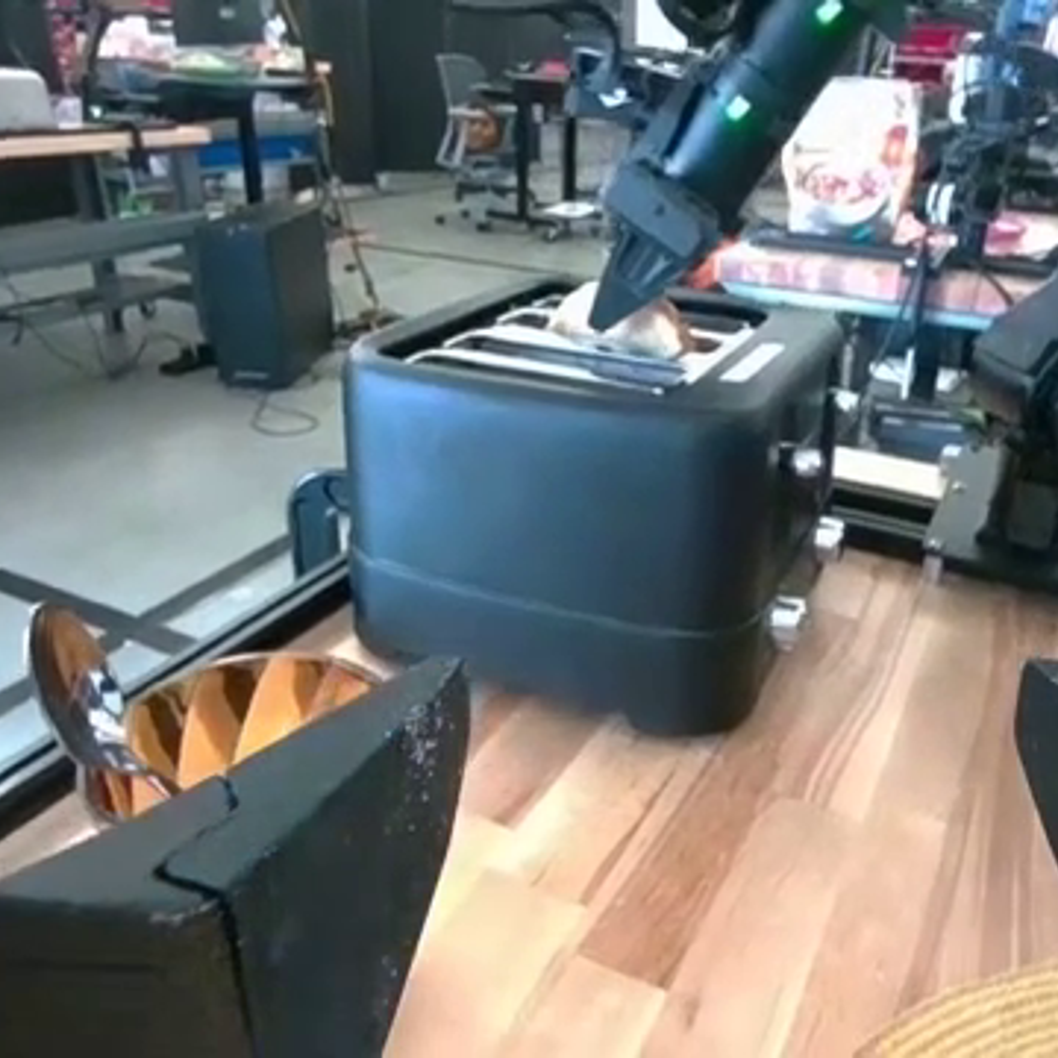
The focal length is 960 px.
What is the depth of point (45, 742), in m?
0.426
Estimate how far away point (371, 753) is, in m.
0.080
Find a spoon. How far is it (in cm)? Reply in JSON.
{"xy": [80, 692], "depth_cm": 27.0}
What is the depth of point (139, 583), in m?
2.197
